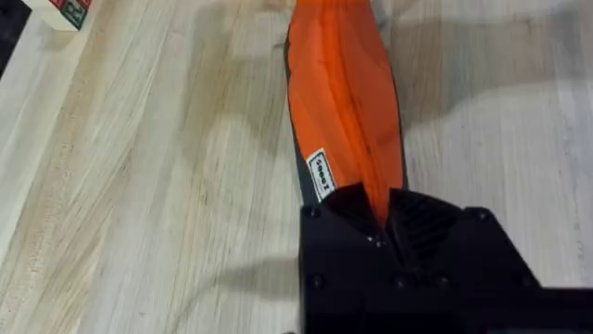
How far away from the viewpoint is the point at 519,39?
11.99 inches

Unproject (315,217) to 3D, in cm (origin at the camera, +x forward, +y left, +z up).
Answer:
(14.9, -1.0, -2.1)

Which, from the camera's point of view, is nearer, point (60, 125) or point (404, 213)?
point (404, 213)

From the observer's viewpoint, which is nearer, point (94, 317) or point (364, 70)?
point (364, 70)

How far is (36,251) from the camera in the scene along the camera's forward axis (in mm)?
298

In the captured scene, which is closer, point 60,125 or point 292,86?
point 292,86

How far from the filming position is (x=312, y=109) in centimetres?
21.7

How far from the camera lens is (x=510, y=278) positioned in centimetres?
11.5

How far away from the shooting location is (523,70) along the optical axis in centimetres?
29.4

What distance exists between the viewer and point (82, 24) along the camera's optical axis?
0.382 m

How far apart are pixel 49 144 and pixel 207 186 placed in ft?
0.572

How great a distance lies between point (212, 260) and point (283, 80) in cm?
17.6

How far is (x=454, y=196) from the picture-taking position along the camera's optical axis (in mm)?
266

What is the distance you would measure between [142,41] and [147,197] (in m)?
0.176

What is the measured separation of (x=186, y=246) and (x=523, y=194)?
271mm

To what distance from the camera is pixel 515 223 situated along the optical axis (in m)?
0.254

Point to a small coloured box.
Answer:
(63, 11)

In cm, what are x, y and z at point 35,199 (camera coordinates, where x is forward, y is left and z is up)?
(31.6, 24.2, -2.8)
